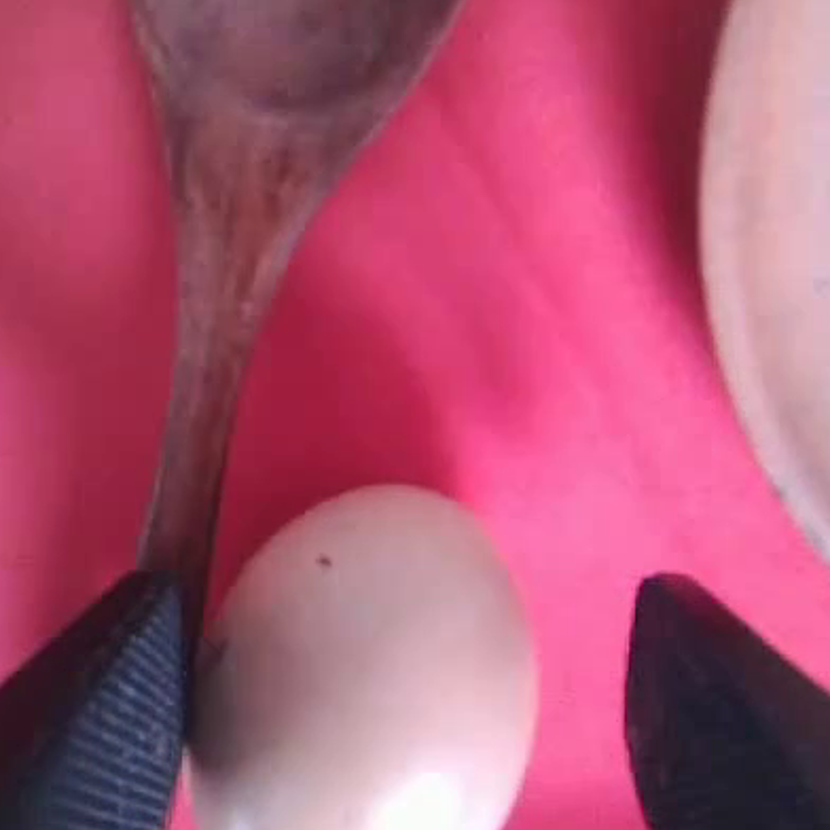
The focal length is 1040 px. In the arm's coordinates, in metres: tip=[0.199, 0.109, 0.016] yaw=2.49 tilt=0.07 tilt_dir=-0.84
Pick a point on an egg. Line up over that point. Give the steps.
Egg: at (367, 706)
Spot straight below the gripper: (397, 635)
Offset right in the picture ≈ -0.002 m
Offset up in the picture ≈ 0.000 m
Picture right, in the arm's axes = (cos(yaw), sin(yaw)) = (cos(2.49), sin(2.49)) = (-0.795, 0.606)
Picture up, in the arm's axes = (-sin(yaw), cos(yaw)) = (-0.606, -0.795)
Move = offset right × picture right + offset up × picture up = -0.002 × (-0.795, 0.606) + 0.000 × (-0.606, -0.795) = (0.002, -0.001) m
Target = tip + move = (0.199, 0.109) + (0.002, -0.001) = (0.201, 0.108) m
Distance to move = √(0.002² + (-0.001)²) = 0.002 m
Lined up before moving (within 0.02 m)? 0.002 < 0.02, so yes
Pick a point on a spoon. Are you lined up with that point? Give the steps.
Spoon: at (240, 210)
Spot straight below the gripper: (397, 635)
Offset right in the picture ≈ -0.021 m
Offset up in the picture ≈ 0.046 m
Picture right, in the arm's axes = (cos(yaw), sin(yaw)) = (cos(2.49), sin(2.49)) = (-0.795, 0.606)
Picture up, in the arm's axes = (-sin(yaw), cos(yaw)) = (-0.606, -0.795)
Move = offset right × picture right + offset up × picture up = -0.021 × (-0.795, 0.606) + 0.046 × (-0.606, -0.795) = (-0.011, -0.049) m
Target = tip + move = (0.199, 0.109) + (-0.011, -0.049) = (0.188, 0.060) m
Distance to move = √((-0.011)² + (-0.049)²) = 0.050 m
Lined up (within 0.02 m)? 0.050 ≥ 0.02, so no
